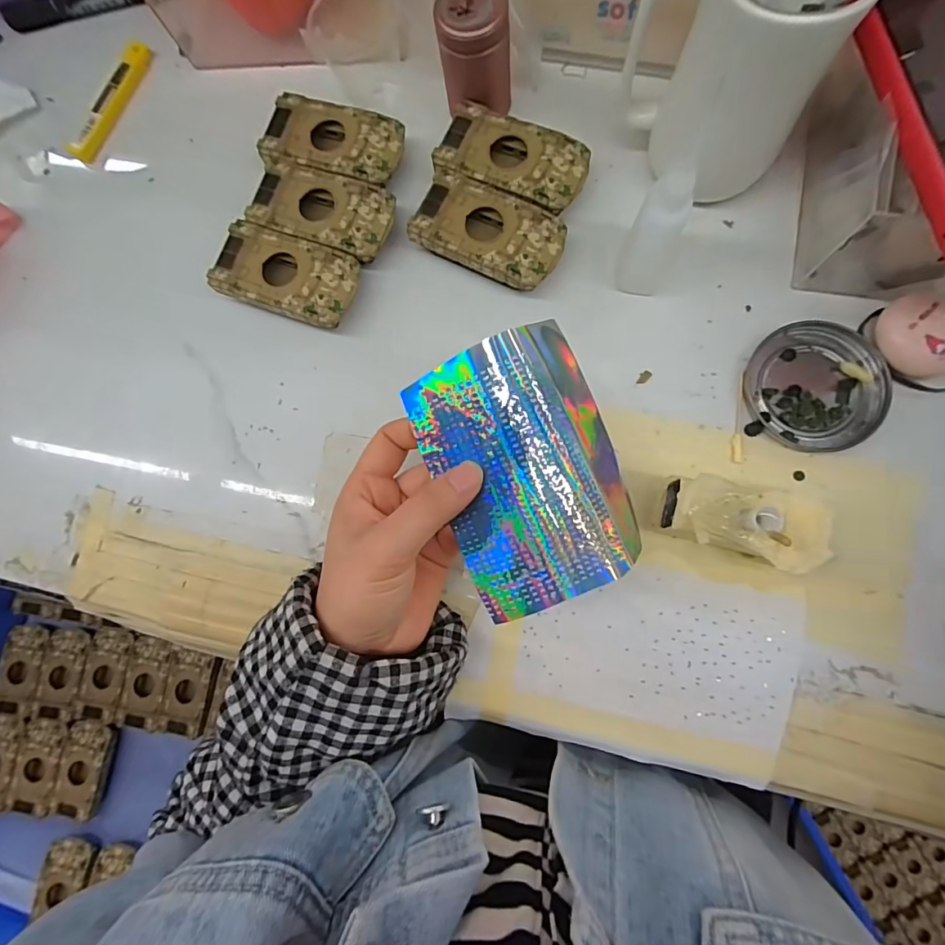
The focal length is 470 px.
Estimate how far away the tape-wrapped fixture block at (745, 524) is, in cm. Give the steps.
Edge pixels: (664, 495), (832, 551)
Real size across the line of sight ≈ 9.8 cm
Apparent size = √((832 - 664)² + (551 - 495)²) = 177 px
Distance from the camera = focal length × real size / apparent size = 470 × 9.8 / 177 = 26.0 cm
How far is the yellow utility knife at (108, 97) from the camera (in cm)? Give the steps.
Edge pixels: (145, 45), (78, 160)
Real size across the line of sight ≈ 10.4 cm
Apparent size = √((145 - 78)² + (160 - 45)²) = 133 px
Distance from the camera = focal length × real size / apparent size = 470 × 10.4 / 133 = 36.8 cm
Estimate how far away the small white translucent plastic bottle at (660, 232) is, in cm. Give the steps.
Edge pixels: (680, 169), (630, 293)
Real size across the line of sight ≈ 7.7 cm
Apparent size = √((680 - 630)² + (293 - 169)²) = 134 px
Distance from the camera = focal length × real size / apparent size = 470 × 7.7 / 134 = 27.0 cm
